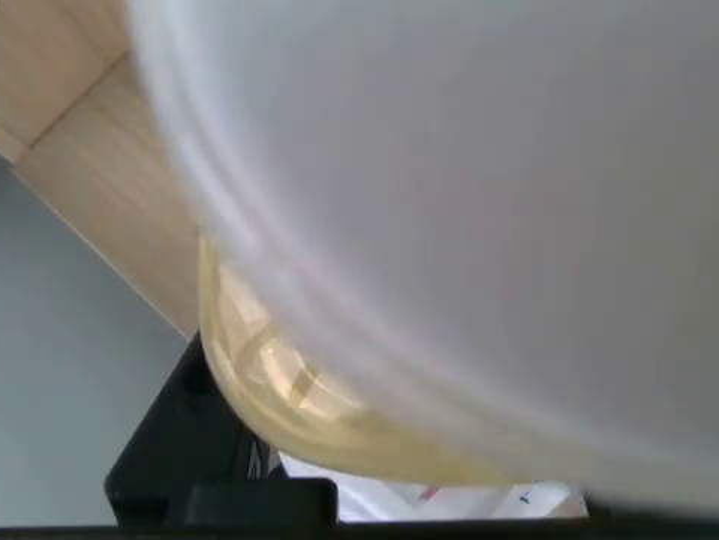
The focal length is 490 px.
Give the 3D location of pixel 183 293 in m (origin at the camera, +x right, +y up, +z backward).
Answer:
(-0.152, -0.020, -0.422)

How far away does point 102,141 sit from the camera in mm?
506

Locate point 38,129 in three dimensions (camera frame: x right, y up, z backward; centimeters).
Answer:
(-32.2, 14.1, -48.8)

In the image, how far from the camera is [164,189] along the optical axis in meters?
0.472

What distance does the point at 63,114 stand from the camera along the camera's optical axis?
49.7cm

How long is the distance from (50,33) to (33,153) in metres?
0.124

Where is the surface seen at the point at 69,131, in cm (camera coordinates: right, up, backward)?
(-30.4, 14.6, -51.1)

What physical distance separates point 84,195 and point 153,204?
0.078 meters

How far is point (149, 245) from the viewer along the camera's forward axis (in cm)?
45.0

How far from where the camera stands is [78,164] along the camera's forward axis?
1.641 ft

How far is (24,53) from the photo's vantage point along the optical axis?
0.439 m

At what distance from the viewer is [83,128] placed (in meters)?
0.518

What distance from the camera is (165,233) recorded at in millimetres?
452

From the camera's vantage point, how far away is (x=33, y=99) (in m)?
0.468
